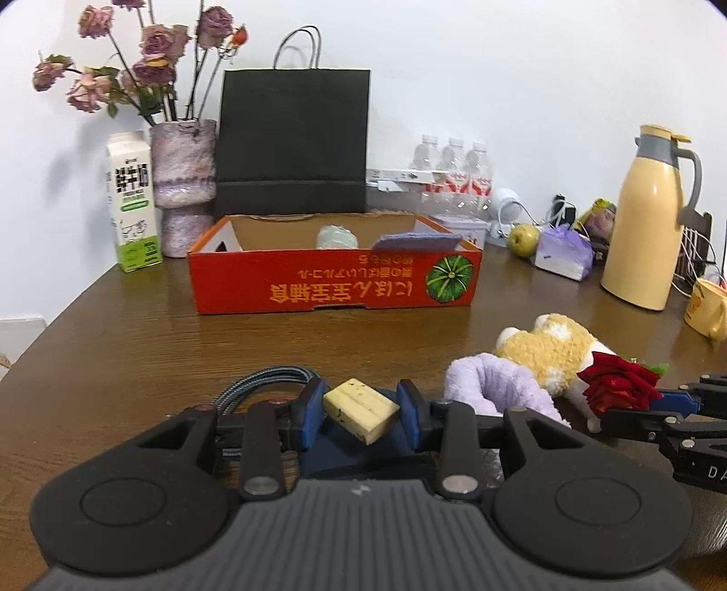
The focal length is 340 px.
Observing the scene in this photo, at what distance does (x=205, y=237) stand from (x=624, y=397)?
0.43 metres

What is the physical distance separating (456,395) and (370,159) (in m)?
0.60

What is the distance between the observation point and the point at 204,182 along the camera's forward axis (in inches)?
19.83

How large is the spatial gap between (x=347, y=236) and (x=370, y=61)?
1.342ft

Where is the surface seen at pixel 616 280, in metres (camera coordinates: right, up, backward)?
(0.440, 0.039, -0.463)

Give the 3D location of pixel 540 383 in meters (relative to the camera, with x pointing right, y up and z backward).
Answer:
(0.125, -0.056, -0.210)

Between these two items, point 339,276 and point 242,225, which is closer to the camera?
point 339,276

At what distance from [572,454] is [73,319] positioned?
0.49 meters

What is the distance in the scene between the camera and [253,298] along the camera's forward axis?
348 millimetres

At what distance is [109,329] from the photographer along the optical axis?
0.30 metres

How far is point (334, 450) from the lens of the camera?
16.4cm

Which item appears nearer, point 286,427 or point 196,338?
point 286,427

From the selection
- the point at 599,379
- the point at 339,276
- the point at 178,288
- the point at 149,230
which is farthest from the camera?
the point at 149,230

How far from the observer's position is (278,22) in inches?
19.29

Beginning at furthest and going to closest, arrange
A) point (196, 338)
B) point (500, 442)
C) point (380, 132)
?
point (380, 132) > point (196, 338) > point (500, 442)

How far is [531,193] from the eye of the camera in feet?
2.49

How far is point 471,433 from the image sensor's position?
83 millimetres

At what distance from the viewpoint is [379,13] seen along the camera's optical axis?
517mm

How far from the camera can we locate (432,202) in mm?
669

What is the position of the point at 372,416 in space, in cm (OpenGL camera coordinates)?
(0.5, -4.7, -13.4)

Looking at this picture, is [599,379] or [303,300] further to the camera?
[303,300]

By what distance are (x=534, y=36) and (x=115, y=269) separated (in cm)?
107.8

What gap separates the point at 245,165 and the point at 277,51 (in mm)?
252
